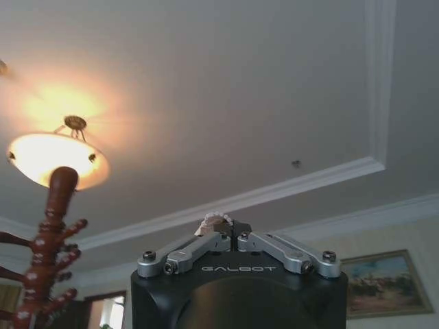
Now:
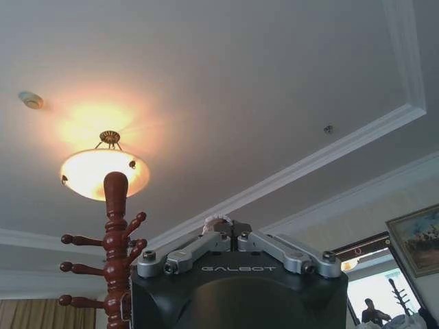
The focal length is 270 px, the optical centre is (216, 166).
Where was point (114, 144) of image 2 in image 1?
[77, 131]
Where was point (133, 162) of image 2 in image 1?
[93, 155]
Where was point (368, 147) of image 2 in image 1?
[328, 188]
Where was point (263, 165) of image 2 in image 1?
[227, 184]
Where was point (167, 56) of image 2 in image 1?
[154, 57]
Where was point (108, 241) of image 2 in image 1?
[37, 243]
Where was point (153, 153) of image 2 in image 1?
[118, 149]
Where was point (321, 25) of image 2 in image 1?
[309, 66]
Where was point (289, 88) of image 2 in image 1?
[267, 117]
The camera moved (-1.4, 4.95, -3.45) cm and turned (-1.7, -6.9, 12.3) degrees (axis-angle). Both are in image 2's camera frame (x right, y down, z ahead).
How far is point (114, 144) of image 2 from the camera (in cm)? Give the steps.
Match in image 1: (77, 131)
Lens distortion: small
Corrected for the turn = (77, 131) rotated by (1.7, 6.9, -12.3) degrees = (111, 151)
Parallax in y = 151 − 144 = 7 px, too small to triangulate
Estimated depth ≈ 207.6 cm
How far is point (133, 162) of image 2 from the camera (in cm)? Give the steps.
Match in image 1: (93, 155)
Lens distortion: small
Corrected for the turn = (93, 155) rotated by (1.7, 6.9, -12.3) degrees = (130, 170)
Parallax in y = 170 − 162 = 8 px, too small to triangulate
Estimated depth ≈ 170.1 cm
